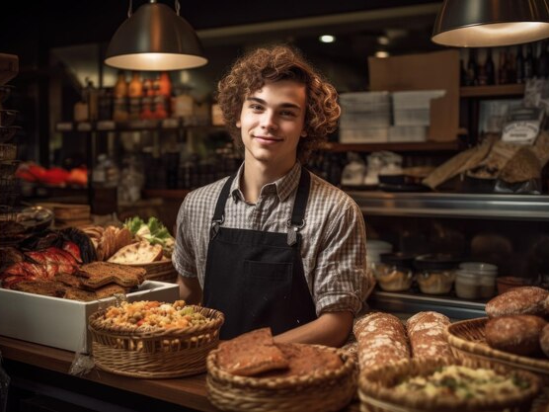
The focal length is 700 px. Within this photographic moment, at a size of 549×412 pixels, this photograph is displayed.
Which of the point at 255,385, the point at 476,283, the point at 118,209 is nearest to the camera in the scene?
the point at 255,385

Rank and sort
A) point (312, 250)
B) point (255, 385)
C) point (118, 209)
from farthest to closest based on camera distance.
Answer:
point (118, 209) > point (312, 250) > point (255, 385)

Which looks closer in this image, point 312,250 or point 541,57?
point 312,250

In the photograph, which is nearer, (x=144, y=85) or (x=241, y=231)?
(x=241, y=231)

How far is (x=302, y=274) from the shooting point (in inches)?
97.7

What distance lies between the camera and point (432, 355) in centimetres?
189

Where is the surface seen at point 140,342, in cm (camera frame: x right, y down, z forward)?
(-37, 38, 198)

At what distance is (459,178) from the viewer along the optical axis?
4509 mm

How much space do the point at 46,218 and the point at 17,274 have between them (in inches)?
29.0

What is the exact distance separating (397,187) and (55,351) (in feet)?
8.51

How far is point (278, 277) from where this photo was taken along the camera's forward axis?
2.49 m

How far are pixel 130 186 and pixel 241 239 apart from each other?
3.68 m

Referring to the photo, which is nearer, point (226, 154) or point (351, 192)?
point (351, 192)

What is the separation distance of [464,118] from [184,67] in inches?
87.2

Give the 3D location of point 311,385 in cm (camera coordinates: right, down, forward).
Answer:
(9, 42, 164)

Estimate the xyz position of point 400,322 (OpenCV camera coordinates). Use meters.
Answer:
(0.40, 0.37, 2.25)

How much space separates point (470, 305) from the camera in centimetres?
398

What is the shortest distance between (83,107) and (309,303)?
4.47 meters

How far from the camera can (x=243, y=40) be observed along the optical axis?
20.9 feet

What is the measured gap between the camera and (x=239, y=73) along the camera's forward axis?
2621 millimetres

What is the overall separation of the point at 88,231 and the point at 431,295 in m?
2.02

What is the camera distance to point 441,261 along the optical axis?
417 centimetres

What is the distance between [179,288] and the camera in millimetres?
2703
